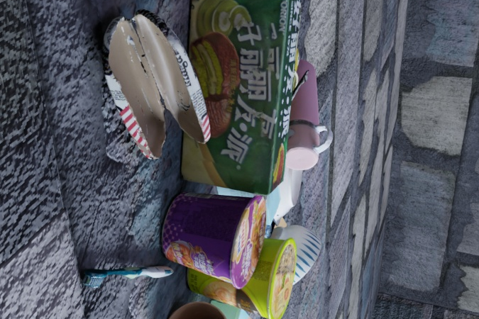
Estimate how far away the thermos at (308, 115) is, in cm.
102.0
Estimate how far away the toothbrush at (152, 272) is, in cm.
68.4
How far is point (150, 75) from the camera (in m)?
0.574
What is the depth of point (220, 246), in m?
0.725
